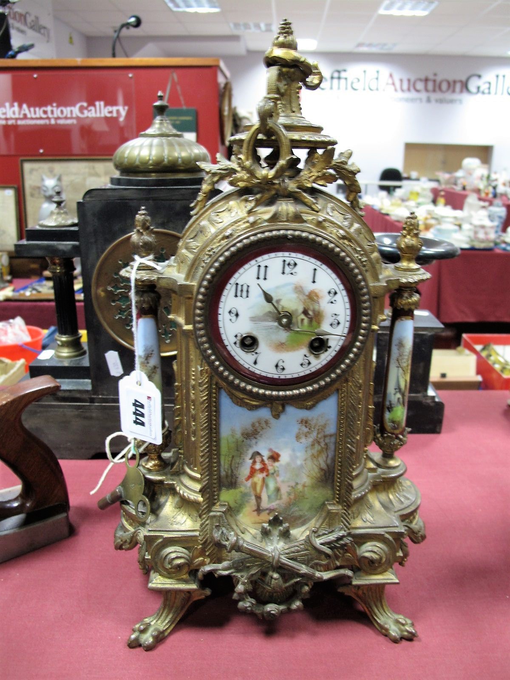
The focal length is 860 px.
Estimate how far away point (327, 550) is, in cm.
57.3
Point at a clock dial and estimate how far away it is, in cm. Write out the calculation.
Pixel: (283, 315)
Endpoints: (212, 335), (352, 295)
Apparent size = √((352 - 212)² + (335 - 295)²) = 146 px
Physical size ≈ 9.1 cm
Distance from the camera = focal length · physical size / apparent size = 860 · 9.1 / 146 = 53.6 cm
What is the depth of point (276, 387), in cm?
55.3
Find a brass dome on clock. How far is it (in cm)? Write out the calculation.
Pixel: (160, 150)
Endpoints: (114, 154), (204, 148)
Apparent size = √((204 - 114)² + (154 - 148)²) = 90 px
Physical size ≈ 8.0 cm
Distance from the camera = focal length · physical size / apparent size = 860 · 8.0 / 90 = 76.4 cm
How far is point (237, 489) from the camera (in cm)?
58.1
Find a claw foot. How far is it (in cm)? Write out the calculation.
Pixel: (163, 618)
Endpoints: (131, 647), (198, 589)
Apparent size = √((198 - 131)² + (647 - 589)²) = 89 px
Physical size ≈ 6.1 cm
Distance from the camera = focal length · physical size / apparent size = 860 · 6.1 / 89 = 58.9 cm
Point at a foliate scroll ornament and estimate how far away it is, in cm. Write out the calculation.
Pixel: (279, 566)
Endpoints: (199, 575), (349, 559)
Apparent size = √((349 - 199)² + (575 - 559)²) = 151 px
Physical size ≈ 10.2 cm
Distance from the camera = focal length · physical size / apparent size = 860 · 10.2 / 151 = 58.1 cm
